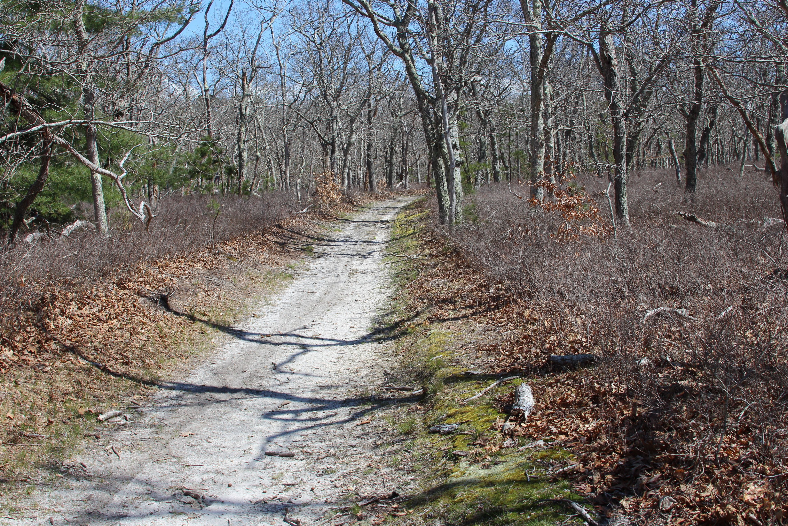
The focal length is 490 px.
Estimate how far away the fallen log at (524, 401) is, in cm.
453.1
